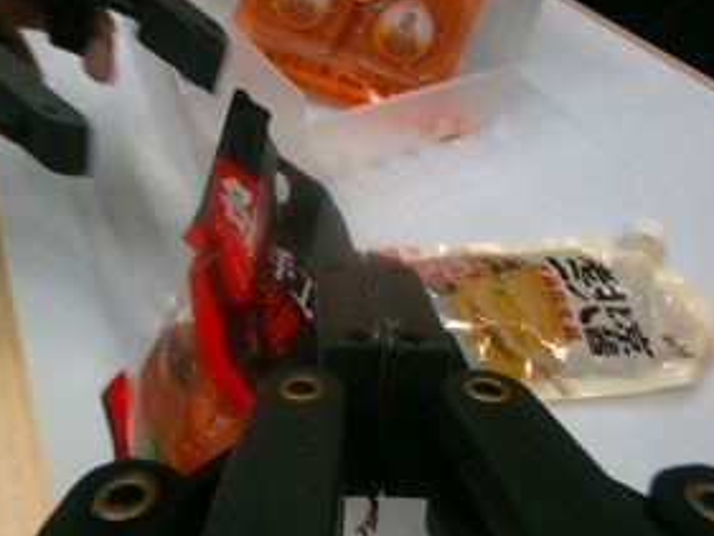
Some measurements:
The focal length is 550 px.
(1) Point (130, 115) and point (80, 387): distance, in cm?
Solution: 20.7 cm.
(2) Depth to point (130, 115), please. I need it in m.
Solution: 0.364 m.
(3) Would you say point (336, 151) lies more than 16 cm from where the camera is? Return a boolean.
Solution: True
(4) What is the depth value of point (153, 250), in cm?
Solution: 28.8 cm.
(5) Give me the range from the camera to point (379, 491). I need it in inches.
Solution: 3.2 in.
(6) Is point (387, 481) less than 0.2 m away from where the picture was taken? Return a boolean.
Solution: True
